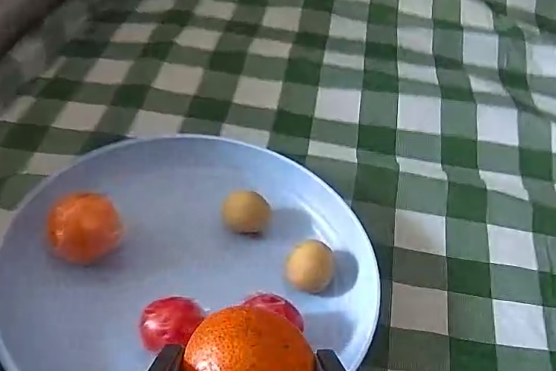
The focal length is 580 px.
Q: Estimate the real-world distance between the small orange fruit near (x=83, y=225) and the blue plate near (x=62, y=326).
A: 2.1 inches
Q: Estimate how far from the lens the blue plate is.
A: 10.9 inches
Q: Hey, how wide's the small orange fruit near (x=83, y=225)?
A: 1.6 inches
